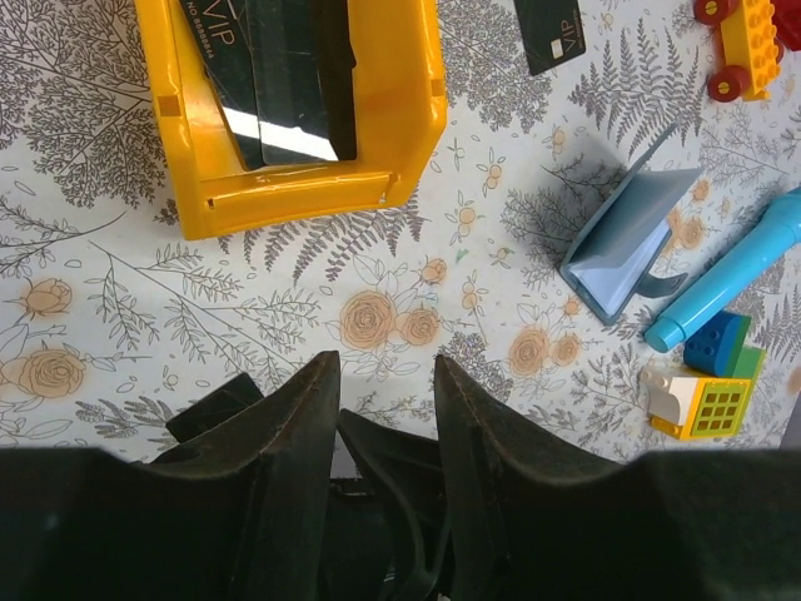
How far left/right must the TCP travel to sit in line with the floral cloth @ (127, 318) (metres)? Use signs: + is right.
-0.137
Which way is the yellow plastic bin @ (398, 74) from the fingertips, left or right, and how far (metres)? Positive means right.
0.005
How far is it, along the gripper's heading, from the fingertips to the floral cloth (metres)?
0.076
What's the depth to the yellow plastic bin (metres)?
0.233
